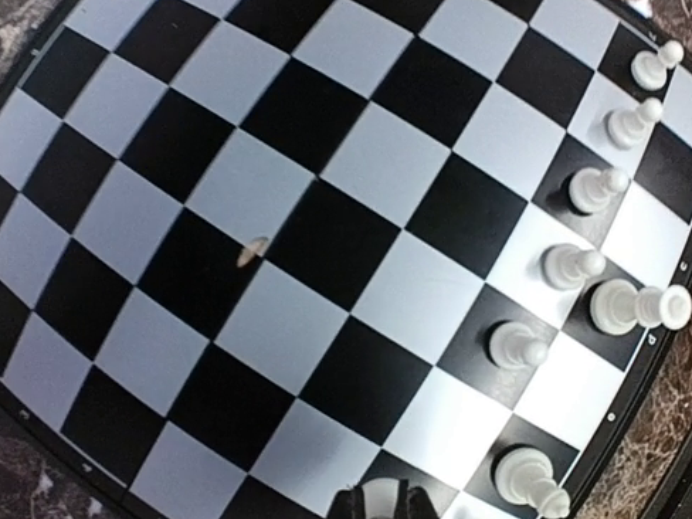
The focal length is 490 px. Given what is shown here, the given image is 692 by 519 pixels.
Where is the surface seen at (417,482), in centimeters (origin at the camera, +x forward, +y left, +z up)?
(14.6, -2.3, -7.3)

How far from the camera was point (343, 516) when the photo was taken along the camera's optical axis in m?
0.079

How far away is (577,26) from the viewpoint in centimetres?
16.1

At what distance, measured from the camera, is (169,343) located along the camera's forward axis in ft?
0.493

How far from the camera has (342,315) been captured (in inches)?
5.95

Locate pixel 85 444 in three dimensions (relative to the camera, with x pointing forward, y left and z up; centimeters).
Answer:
(14.7, 9.2, -6.5)

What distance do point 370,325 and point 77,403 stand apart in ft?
0.350

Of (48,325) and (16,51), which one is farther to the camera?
(16,51)

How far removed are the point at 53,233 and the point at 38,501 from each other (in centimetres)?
11.4

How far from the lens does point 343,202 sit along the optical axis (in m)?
0.154

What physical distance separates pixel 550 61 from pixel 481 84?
3.1 cm

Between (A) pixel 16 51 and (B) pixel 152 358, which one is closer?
(B) pixel 152 358

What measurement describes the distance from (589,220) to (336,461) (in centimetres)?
11.7

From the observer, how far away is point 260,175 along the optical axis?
155 millimetres

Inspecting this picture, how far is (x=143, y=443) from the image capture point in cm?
14.8

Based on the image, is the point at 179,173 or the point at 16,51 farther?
the point at 16,51

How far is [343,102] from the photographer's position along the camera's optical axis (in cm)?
15.7

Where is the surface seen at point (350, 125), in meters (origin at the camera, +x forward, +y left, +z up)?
(0.157, -0.001, 0.044)

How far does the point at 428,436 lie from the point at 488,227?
70 millimetres

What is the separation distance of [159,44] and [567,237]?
0.530 ft

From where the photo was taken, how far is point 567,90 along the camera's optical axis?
15.9cm
